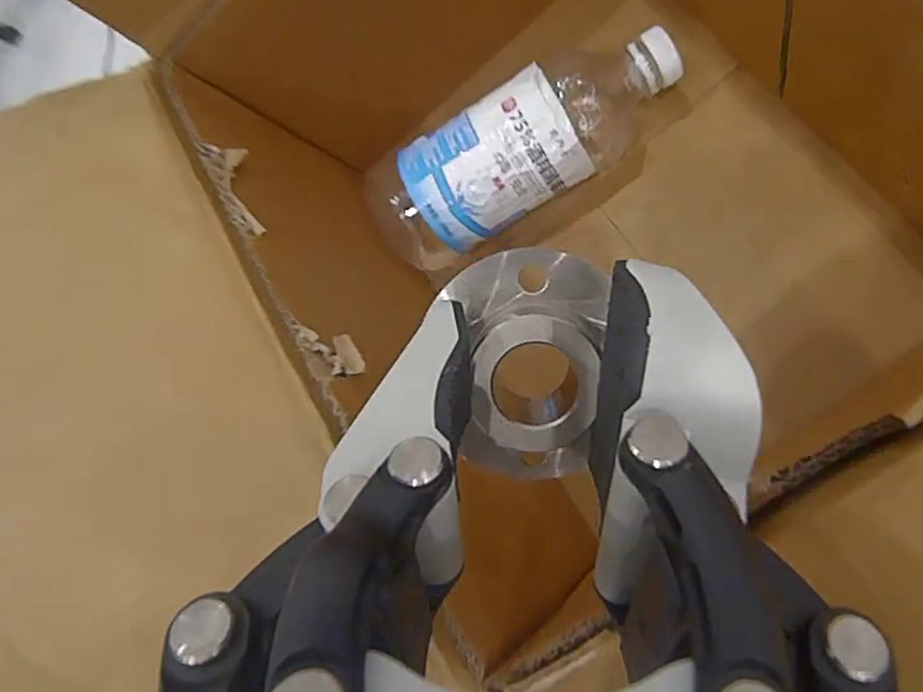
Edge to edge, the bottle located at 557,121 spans 6.0 centimetres.
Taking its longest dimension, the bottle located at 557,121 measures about 18.3 centimetres.
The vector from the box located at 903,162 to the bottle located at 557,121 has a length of 16.0 centimetres.
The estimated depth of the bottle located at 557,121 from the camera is 29.3 centimetres.
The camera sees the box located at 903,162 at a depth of 25.4 centimetres.
